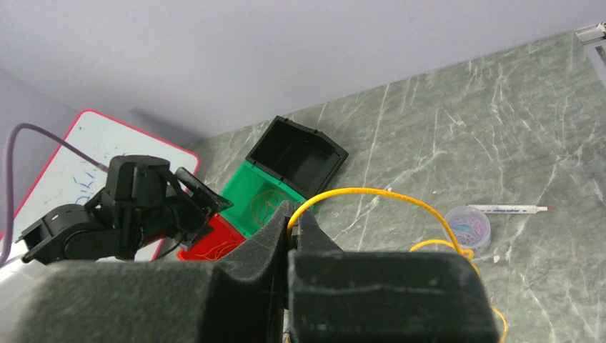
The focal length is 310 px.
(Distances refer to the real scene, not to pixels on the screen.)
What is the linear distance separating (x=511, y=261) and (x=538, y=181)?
0.128 m

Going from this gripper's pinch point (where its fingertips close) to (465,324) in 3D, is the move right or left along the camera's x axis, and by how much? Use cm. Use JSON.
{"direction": "right", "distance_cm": 2.1}

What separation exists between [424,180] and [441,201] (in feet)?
0.159

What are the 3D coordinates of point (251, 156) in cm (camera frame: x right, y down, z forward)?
(-12.2, -2.8, 66.0)

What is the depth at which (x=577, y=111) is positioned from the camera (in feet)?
1.552

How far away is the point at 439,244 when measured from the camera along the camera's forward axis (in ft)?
1.569

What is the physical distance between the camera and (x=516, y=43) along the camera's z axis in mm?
568

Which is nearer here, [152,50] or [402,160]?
[402,160]

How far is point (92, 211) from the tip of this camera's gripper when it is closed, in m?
0.371

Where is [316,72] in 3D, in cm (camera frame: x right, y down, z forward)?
(1.8, -21.2, 67.2)

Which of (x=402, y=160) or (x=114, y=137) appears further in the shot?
(x=114, y=137)

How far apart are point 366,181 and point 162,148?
523 millimetres

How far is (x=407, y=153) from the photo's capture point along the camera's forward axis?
1.892 feet

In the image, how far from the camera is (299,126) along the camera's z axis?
62.8 centimetres

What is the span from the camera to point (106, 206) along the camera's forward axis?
1.284 ft

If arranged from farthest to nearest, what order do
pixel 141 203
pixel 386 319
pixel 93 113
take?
1. pixel 93 113
2. pixel 141 203
3. pixel 386 319

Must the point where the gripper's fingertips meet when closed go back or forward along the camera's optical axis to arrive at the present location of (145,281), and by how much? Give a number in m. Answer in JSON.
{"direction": "back", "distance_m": 0.117}

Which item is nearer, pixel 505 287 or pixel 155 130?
pixel 505 287

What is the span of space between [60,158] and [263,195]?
0.477 meters

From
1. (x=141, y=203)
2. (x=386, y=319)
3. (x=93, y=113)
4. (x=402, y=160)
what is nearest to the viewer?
(x=386, y=319)

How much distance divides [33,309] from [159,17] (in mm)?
683

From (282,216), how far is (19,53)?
35.67 inches

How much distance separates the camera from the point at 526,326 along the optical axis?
0.387 meters

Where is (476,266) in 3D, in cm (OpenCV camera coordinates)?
(24.1, 13.9, 44.2)

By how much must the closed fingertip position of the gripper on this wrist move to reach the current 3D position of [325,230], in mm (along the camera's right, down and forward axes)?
(38, 95, 435)

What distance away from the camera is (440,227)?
0.490 m

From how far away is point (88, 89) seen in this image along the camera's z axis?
779mm
